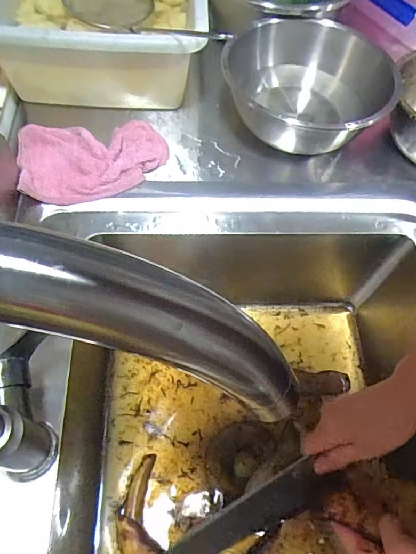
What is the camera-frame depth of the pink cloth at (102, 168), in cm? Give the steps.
Edges: (17, 164), (168, 158)
Actual size parallel to the image plane ≈ 20.5 cm
Size in the image = √((168 - 17)² + (164 - 158)²) = 151 px
Focal length ≈ 420 px
Depth = focal length · actual size / size in the image = 420 · 20.5 / 151 = 57.0 cm
